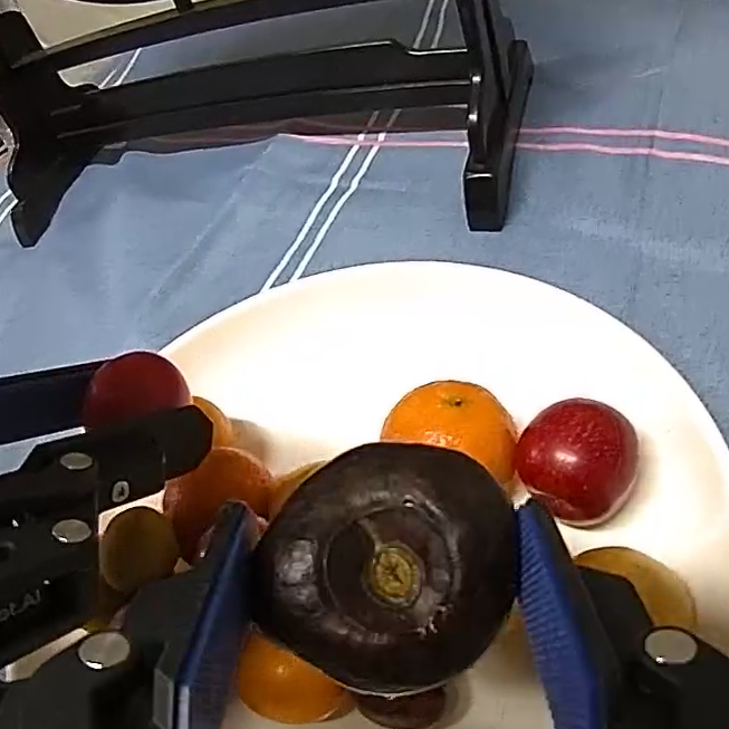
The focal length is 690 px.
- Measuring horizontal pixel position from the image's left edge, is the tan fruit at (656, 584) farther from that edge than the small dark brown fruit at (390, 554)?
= yes
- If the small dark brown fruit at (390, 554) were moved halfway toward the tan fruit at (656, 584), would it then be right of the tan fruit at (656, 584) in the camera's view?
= no
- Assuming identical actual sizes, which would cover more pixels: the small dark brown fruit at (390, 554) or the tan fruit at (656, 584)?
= the small dark brown fruit
